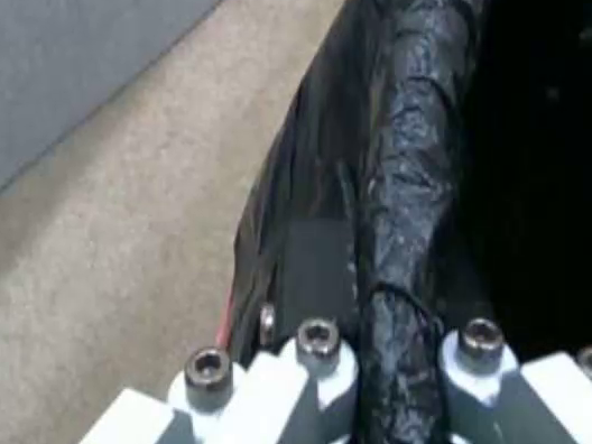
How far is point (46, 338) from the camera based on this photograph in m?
0.48

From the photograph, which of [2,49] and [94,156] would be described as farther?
[94,156]

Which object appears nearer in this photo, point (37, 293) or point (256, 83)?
point (37, 293)

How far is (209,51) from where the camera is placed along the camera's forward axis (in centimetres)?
65.9

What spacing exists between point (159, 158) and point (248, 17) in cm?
20.0

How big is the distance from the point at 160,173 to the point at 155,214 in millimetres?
40

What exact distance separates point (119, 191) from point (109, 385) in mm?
157

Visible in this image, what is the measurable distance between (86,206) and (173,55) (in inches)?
7.16

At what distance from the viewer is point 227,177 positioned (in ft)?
1.89

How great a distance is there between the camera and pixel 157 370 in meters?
0.48

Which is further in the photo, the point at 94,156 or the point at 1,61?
the point at 94,156

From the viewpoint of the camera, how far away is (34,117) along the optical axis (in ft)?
1.75

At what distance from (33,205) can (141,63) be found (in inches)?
6.67

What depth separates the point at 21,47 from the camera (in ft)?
1.60

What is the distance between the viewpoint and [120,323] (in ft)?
1.62

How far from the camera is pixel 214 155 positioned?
0.59m

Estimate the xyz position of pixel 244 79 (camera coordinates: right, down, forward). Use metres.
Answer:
(-0.059, -0.127, 0.642)

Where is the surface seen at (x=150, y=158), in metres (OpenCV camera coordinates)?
(-0.153, -0.051, 0.580)

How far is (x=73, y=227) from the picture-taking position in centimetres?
53.6

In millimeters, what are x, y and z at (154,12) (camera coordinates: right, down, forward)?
(-156, -174, 603)
